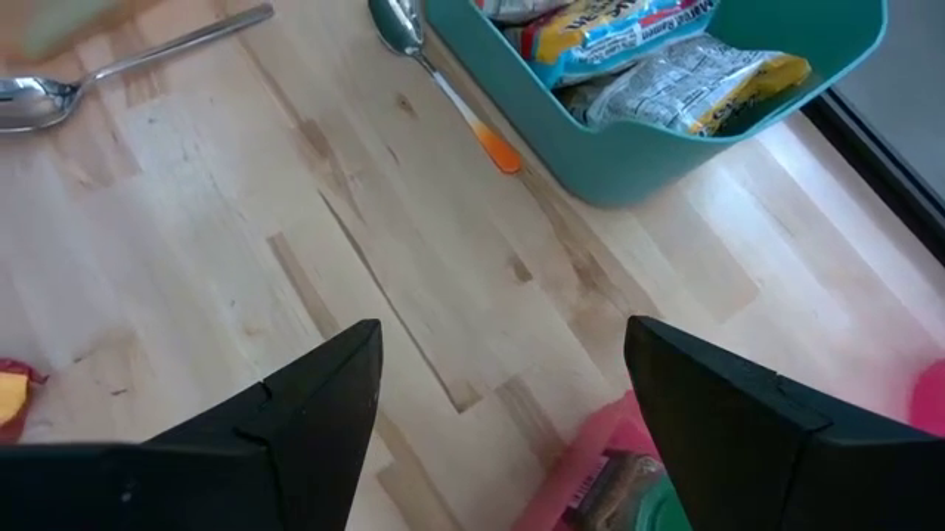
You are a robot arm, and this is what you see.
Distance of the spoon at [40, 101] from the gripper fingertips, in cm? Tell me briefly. Around 36.3 centimeters, I'd say.
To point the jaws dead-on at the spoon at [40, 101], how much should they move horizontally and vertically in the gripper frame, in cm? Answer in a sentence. Move the gripper 28.4 centimeters left and 4.6 centimeters up.
